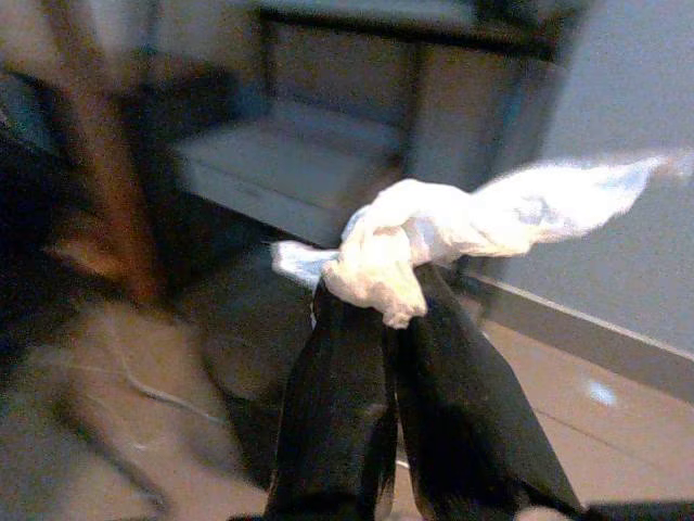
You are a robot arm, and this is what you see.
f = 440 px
Camera distance of the point at <589, 335> in cm? Answer in a sentence. From the viewpoint of this photo, the point at <589, 335> is 88 cm away.
how about the point at <196, 71>, is it farther than 70 cm from the camera Yes
What's the depth of the point at <165, 203> in this frame in cm? Answer in a sentence. The distance from the camera to the point at <165, 203> is 88 cm.
